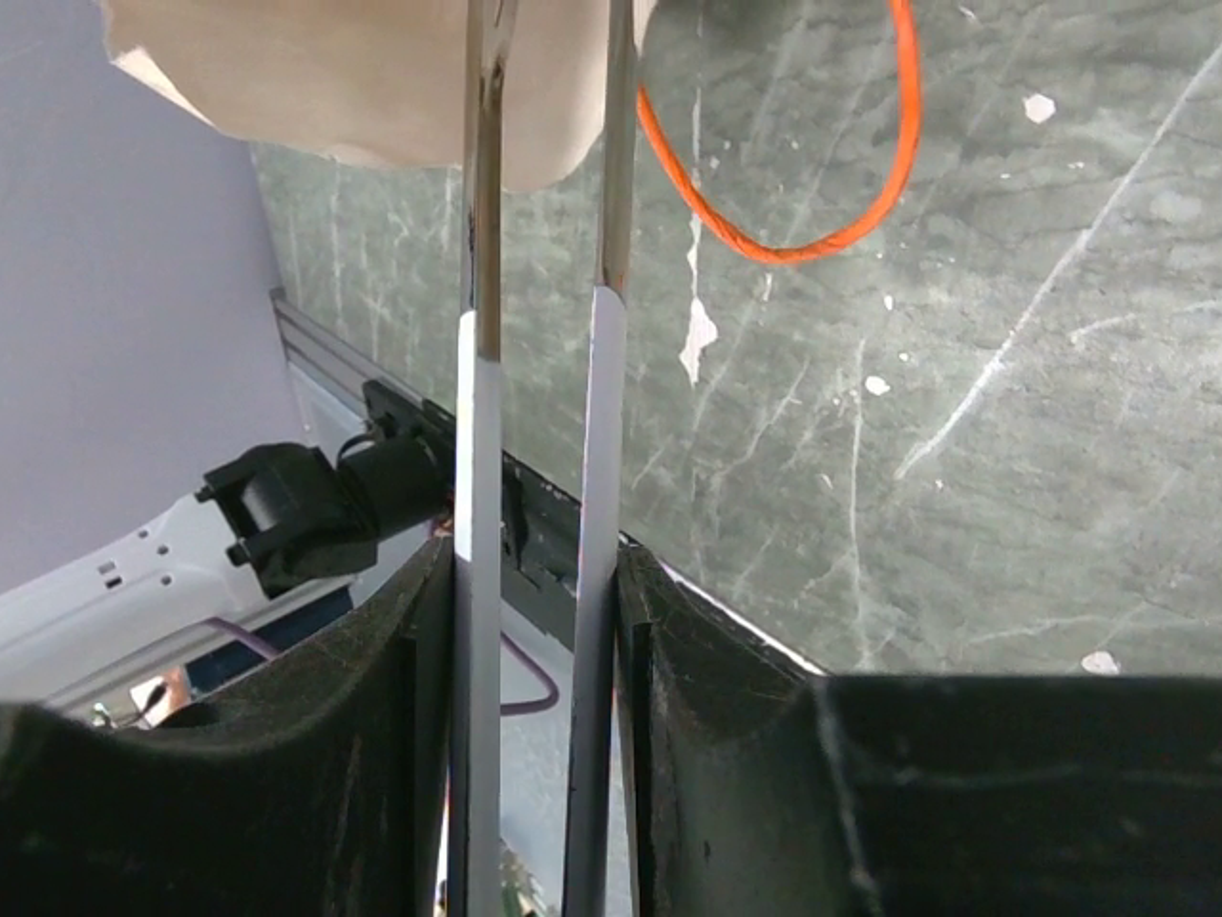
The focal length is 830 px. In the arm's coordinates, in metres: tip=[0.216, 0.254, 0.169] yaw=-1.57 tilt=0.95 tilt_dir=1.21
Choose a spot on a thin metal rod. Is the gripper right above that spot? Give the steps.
Thin metal rod: pixel (604, 606)
Spot straight below the gripper: (1014, 330)
Offset right in the image ≈ 0.023 m, after correcting for the viewing angle (in raw pixels, the point is left of the landing spot)
Offset up in the image ≈ 0.009 m, after correcting for the viewing angle (in raw pixels, the point is below the landing spot)
Image right, in the arm's axes = (cos(yaw), sin(yaw)) = (cos(-1.57), sin(-1.57)) = (0.001, -1.000)
Image up, in the arm's axes = (-sin(yaw), cos(yaw)) = (1.000, 0.001)
Move = offset right × image right + offset up × image up = 0.023 × (0.001, -1.000) + 0.009 × (1.000, 0.001) = (0.009, -0.023) m
Target = tip + move = (0.216, 0.254) + (0.009, -0.023) = (0.225, 0.231) m
Length of the move = √(0.009² + (-0.023)²) = 0.025 m
Lined up (within 0.02 m)? 0.025 ≥ 0.02, so no
